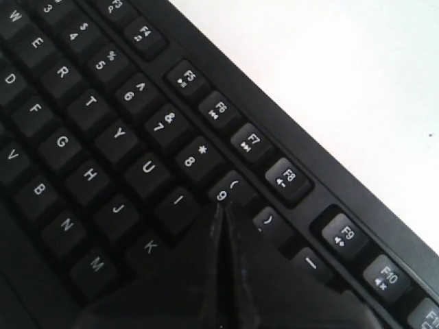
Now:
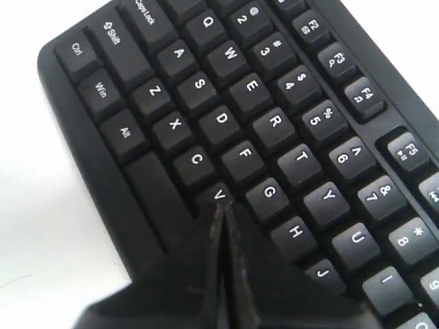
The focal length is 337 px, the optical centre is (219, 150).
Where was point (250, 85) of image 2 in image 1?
[36, 42]
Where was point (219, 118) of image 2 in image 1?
[7, 80]
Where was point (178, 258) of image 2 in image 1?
on the gripper
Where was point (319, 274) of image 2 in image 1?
[115, 211]
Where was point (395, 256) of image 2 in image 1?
[185, 178]
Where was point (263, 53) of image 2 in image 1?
[46, 10]
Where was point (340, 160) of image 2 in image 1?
[126, 97]
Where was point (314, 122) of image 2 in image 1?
[100, 66]
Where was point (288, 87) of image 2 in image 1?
[72, 38]
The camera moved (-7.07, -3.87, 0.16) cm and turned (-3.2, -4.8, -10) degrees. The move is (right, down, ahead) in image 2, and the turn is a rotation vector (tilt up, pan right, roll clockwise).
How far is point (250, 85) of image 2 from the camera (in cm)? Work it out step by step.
Same point in image 1: (36, 42)
Lens distortion: small
Without the rotation = (36, 42) rotated by (3.2, 4.8, 10) degrees = (90, -2)
Disparity in x = 90 − 250 = -160 px
Pixels from centre = 90 − 219 = -129 px
Depth = (focal length × move right − pixels from centre × move ahead) ÷ disparity = (337 × (-7.07) − (-129) × 0.16) ÷ (-160) = (-2382.59 − (-20.64)) ÷ (-160) = -2361.95 ÷ (-160) = 14.8 cm
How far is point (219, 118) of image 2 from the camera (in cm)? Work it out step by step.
Same point in image 1: (7, 80)
Lens distortion: small
Without the rotation = (7, 80) rotated by (3.2, 4.8, 10) degrees = (58, 31)
Disparity in x = 58 − 219 = -161 px
Pixels from centre = 58 − 219 = -161 px
Depth = (focal length × move right − pixels from centre × move ahead) ÷ disparity = (337 × (-7.07) − (-161) × 0.16) ÷ (-161) = (-2382.59 − (-25.76)) ÷ (-161) = -2356.83 ÷ (-161) = 14.6 cm
